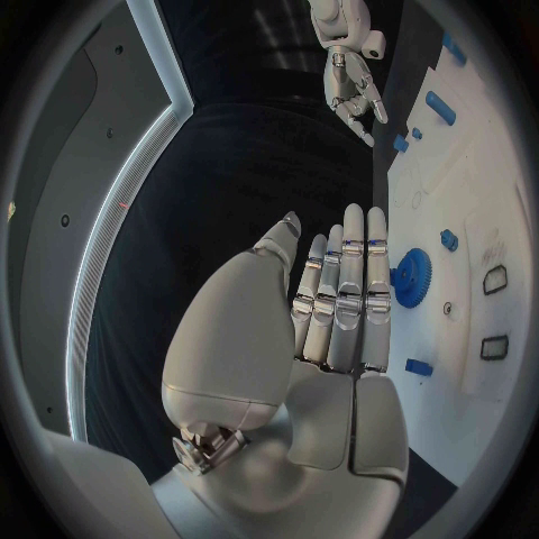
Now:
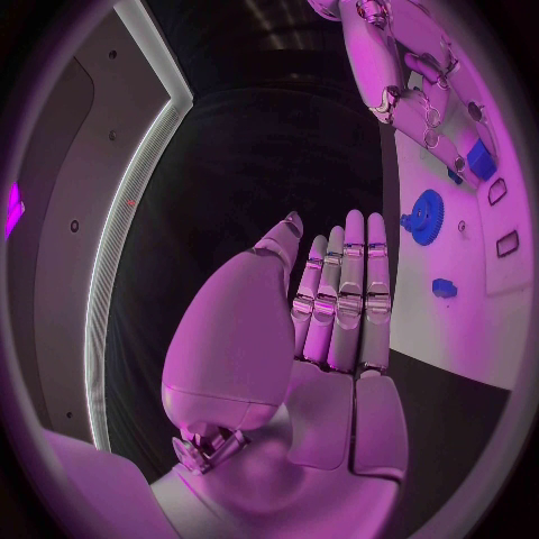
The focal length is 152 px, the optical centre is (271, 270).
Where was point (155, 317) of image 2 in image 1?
[138, 325]
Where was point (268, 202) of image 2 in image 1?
[257, 225]
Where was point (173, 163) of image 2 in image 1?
[168, 170]
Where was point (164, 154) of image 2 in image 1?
[161, 159]
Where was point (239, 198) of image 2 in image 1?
[229, 217]
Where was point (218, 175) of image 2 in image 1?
[210, 191]
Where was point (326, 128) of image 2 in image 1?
[322, 154]
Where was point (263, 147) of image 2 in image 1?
[257, 167]
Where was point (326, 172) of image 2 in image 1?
[318, 199]
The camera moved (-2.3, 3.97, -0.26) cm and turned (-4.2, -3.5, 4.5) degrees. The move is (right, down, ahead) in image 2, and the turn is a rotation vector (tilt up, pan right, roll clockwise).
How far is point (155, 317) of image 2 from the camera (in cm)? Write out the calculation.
In image 1: (138, 325)
Lens distortion: too large to triangulate
Estimated depth ≈ 64.7 cm
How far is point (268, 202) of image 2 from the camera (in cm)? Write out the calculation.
In image 1: (257, 225)
Lens distortion: too large to triangulate
Estimated depth ≈ 65.5 cm
